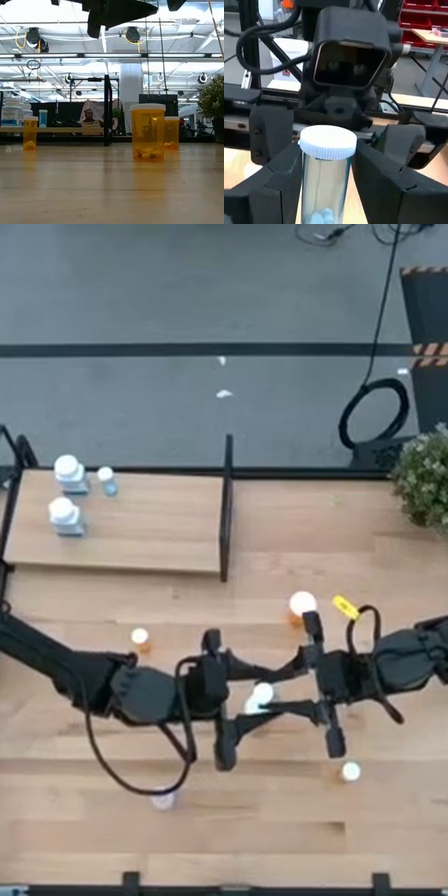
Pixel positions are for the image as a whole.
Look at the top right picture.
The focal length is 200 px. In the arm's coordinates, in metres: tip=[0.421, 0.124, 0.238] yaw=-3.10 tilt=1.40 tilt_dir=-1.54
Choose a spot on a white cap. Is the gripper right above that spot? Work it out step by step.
White cap: at (328, 143)
Going straight down, the gripper lands at: (325, 147)
Offset right in the image ≈ -0.002 m
Offset up in the image ≈ -0.017 m
Image right, in the arm's axes = (cos(yaw), sin(yaw)) = (cos(-3.10), sin(-3.10)) = (-0.999, -0.042)
Image up, in the arm's axes = (-sin(yaw), cos(yaw)) = (0.042, -0.999)
Move = offset right × image right + offset up × image up = -0.002 × (-0.999, -0.042) + (-0.017) × (0.042, -0.999) = (0.001, 0.017) m
Target = tip + move = (0.421, 0.124) + (0.001, 0.017) = (0.422, 0.141) m
Distance to move = √(0.001² + 0.017²) = 0.017 m
Lined up (within 0.02 m)? 0.017 < 0.02, so yes
